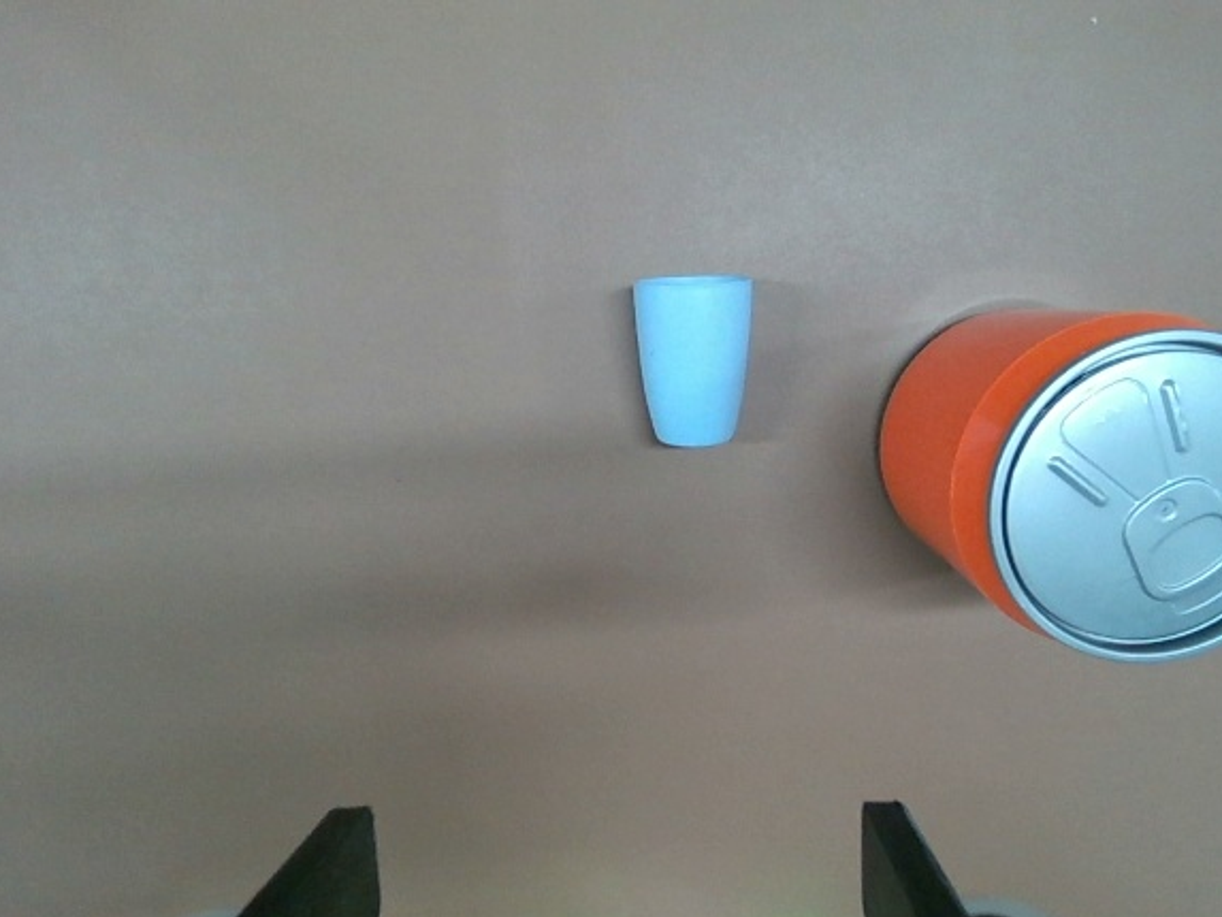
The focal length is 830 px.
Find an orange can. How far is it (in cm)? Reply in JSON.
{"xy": [1118, 470], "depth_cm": 38.9}
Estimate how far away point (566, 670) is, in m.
0.638
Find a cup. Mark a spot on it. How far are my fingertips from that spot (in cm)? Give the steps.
Where the fingertips would meet: pixel (620, 815), depth ≈ 16.4 cm
Cup: pixel (692, 318), depth ≈ 48.8 cm
Ahead = object depth − fingertip depth = 48.8 − 16.4 = 32.4 cm
Right of the fingertips ≈ 2.1 cm
Down from the fingertips ≈ -17.6 cm
Total distance = √(ahead² + right² + down²) = √(32.4² + 2.1² + (-17.6)²) = 36.9 cm
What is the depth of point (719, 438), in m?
0.536
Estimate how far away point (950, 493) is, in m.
0.433
